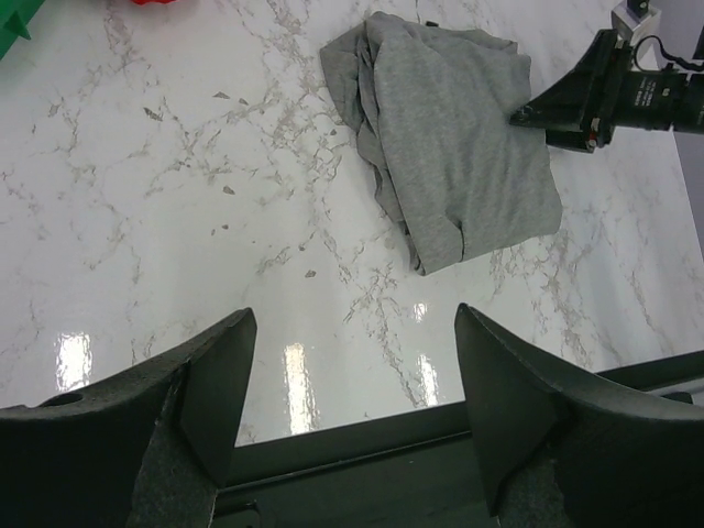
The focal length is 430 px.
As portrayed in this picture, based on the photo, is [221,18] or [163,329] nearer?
[163,329]

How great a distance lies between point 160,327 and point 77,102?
0.192 meters

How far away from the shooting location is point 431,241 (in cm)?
43.5

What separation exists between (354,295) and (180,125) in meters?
0.218

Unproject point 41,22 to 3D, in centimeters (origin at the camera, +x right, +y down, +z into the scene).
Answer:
(-25.3, -19.4, 34.1)

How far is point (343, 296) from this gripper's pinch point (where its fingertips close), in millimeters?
262

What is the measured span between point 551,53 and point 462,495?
60.3 centimetres

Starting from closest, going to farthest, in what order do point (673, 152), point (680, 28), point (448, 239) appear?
point (448, 239) < point (673, 152) < point (680, 28)

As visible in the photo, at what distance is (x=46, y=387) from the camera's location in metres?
0.300

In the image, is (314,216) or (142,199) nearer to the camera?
(142,199)

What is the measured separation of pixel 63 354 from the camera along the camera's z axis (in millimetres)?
308

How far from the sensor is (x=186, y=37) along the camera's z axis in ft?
1.280

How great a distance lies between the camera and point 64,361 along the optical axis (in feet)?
1.007

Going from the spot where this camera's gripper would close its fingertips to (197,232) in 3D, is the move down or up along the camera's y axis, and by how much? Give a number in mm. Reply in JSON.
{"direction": "up", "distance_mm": 46}

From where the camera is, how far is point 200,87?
38.8cm

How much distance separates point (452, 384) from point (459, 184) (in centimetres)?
20.9

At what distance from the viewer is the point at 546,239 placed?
54.7cm

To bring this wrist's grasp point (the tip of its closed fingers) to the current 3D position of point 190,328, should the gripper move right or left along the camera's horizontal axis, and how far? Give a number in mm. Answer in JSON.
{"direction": "left", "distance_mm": 134}

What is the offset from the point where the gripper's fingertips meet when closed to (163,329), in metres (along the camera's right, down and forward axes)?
(-0.152, 0.032, 0.190)

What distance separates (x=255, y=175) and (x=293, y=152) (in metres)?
0.046

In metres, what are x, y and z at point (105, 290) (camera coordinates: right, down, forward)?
(-0.193, 0.019, 0.326)

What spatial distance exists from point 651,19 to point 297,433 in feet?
1.786

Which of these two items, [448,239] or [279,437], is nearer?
[279,437]

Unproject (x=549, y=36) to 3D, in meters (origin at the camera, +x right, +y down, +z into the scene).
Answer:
(0.283, -0.338, 0.630)

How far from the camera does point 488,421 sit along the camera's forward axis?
112mm

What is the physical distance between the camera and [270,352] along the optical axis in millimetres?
372

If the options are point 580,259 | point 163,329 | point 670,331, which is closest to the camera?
point 163,329
